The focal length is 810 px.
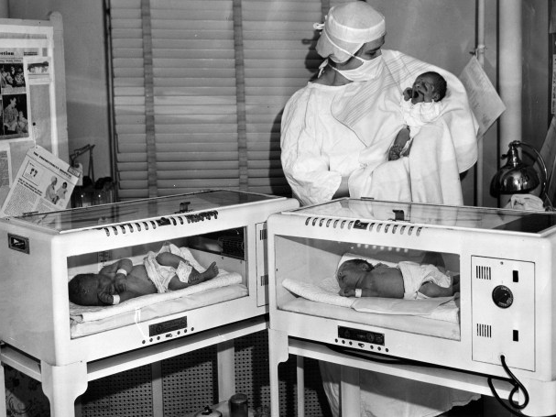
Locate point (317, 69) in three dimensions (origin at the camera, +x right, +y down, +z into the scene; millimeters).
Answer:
(169, -596, 3470)

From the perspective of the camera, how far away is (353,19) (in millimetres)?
2804

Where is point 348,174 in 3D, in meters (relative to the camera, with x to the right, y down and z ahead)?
(0.25, -0.12, 2.83)

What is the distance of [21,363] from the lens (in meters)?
2.09

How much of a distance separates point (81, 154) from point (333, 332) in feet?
5.71

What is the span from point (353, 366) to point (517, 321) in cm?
47

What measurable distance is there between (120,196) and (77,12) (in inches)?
31.2

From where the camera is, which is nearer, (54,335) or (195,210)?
(54,335)

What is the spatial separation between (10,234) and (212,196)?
0.69 m

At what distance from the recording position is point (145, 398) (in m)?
3.15

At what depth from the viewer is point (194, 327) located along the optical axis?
221cm

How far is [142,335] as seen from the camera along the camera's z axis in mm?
2103

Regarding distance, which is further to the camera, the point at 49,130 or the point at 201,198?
the point at 49,130

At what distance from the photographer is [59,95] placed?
3.17 metres

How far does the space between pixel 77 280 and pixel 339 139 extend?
1.12m

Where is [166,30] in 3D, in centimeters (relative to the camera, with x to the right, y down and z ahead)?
(-47, -74, 338)

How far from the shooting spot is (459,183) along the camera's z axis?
2.80 meters

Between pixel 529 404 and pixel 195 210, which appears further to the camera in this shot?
pixel 195 210

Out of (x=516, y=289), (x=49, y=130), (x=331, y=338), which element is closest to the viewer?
(x=516, y=289)

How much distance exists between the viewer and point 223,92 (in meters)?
3.44

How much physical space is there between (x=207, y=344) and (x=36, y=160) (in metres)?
1.27

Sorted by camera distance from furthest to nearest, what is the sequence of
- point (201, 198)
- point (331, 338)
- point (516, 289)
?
1. point (201, 198)
2. point (331, 338)
3. point (516, 289)

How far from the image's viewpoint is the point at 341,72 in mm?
2908
